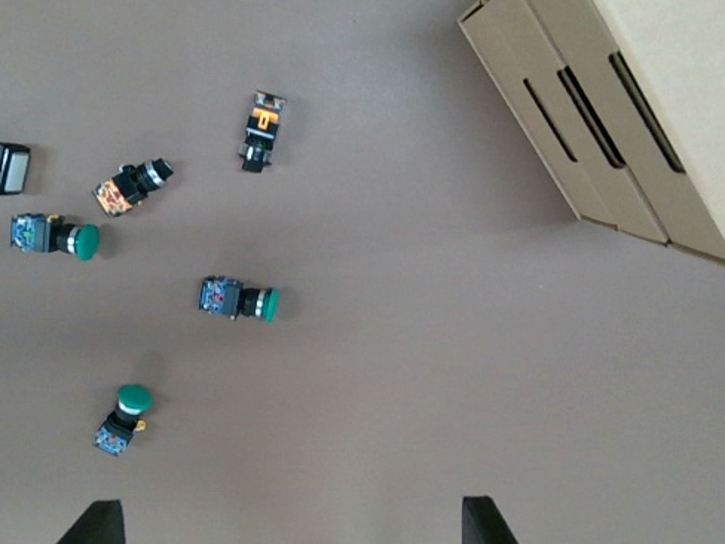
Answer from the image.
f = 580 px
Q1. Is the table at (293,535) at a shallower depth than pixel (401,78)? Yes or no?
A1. No

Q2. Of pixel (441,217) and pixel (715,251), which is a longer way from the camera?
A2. From the camera's viewpoint, the farther of pixel (441,217) and pixel (715,251) is pixel (441,217).

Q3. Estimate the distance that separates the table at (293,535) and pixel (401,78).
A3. The table at (293,535) and pixel (401,78) sit about 548 mm from each other.

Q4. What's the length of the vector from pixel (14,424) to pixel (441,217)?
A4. The actual distance between pixel (14,424) and pixel (441,217) is close to 543 mm.

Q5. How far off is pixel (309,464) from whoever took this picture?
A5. The camera sees pixel (309,464) at a depth of 676 mm.

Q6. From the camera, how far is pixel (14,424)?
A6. Seen from the camera, pixel (14,424) lies at a depth of 637 mm.

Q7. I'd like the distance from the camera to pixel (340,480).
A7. The depth of pixel (340,480) is 683 mm.

